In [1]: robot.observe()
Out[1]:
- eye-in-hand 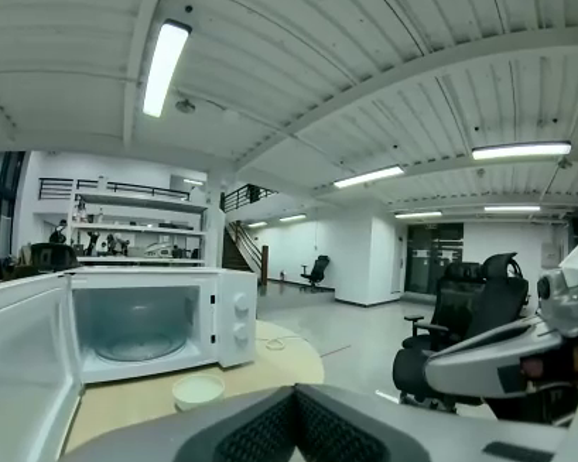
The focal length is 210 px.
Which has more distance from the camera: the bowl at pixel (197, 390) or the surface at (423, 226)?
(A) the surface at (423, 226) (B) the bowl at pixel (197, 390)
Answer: A
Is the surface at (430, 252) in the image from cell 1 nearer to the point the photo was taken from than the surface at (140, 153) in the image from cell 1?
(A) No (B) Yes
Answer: A
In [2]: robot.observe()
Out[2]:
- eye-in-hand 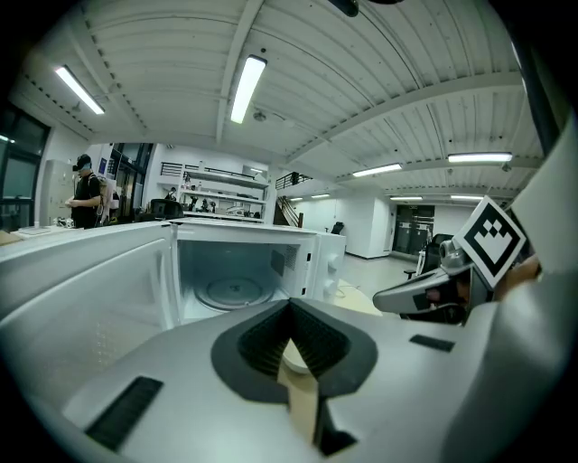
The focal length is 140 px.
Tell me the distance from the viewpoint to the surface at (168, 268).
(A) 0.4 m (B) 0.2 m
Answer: B
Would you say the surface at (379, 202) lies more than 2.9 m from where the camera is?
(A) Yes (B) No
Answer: A
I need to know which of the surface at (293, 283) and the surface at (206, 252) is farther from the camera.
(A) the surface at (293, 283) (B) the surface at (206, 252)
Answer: B
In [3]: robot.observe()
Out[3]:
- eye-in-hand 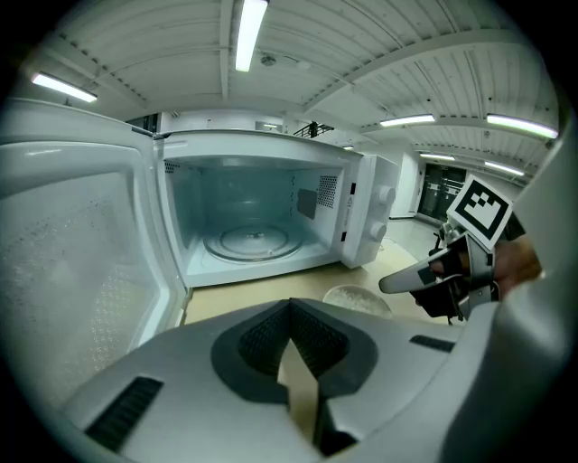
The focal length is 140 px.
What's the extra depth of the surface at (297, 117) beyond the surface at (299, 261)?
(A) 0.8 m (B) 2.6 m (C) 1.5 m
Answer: B
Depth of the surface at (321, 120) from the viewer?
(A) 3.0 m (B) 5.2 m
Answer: A
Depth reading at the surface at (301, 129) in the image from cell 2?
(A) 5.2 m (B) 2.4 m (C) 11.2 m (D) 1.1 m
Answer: B
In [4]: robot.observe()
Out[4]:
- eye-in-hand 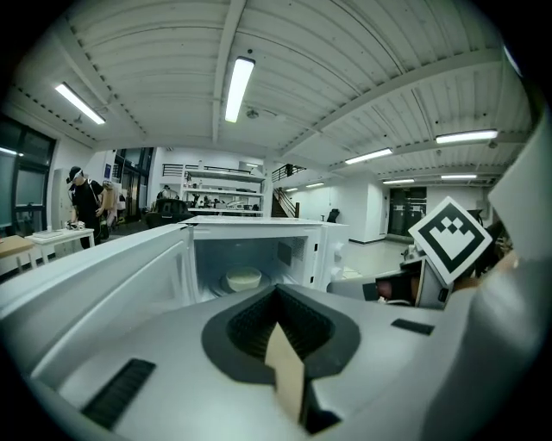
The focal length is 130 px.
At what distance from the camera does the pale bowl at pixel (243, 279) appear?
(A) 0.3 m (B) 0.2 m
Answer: A
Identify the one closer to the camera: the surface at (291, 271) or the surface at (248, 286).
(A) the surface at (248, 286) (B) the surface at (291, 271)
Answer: A
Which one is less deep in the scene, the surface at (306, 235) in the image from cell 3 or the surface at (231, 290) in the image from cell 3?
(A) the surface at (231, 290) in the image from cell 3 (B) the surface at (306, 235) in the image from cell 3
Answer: A
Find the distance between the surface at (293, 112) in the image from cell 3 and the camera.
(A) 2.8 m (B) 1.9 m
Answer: A
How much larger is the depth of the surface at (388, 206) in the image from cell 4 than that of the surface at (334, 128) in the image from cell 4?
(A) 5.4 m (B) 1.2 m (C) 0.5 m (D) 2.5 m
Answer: D
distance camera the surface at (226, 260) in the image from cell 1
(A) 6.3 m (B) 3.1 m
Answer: A
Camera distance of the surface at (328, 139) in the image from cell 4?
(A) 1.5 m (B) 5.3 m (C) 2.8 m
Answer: C
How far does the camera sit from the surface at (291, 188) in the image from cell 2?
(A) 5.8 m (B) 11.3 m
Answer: A
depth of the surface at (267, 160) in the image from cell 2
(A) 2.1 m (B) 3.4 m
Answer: B
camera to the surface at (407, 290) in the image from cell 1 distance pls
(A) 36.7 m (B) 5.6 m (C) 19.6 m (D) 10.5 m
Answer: B
